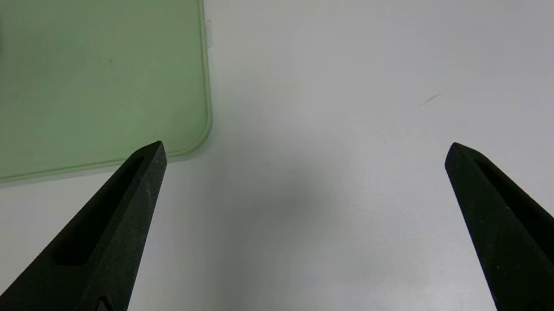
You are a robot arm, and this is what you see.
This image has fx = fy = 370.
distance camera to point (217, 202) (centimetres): 34
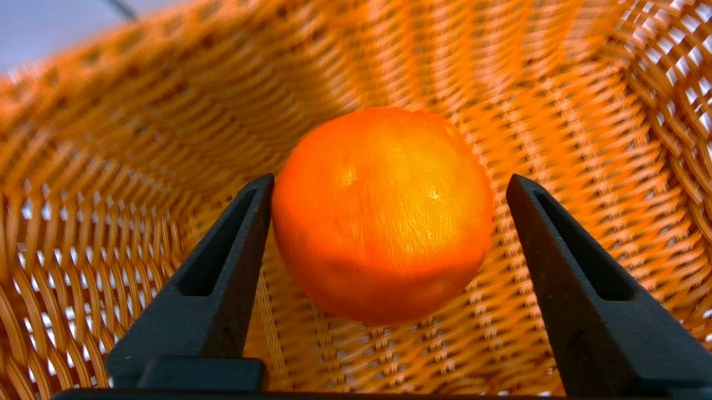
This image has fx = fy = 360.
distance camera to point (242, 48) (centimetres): 12
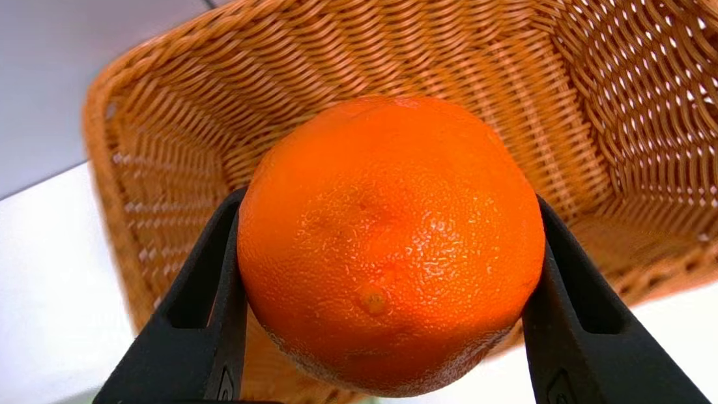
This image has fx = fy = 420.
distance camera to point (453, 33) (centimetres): 26
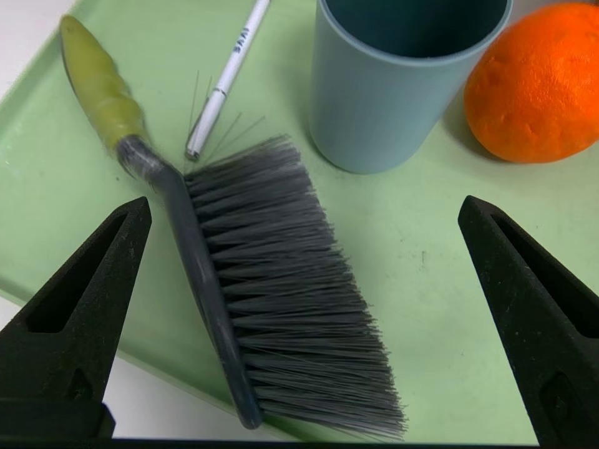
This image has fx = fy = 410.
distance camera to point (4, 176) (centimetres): 24
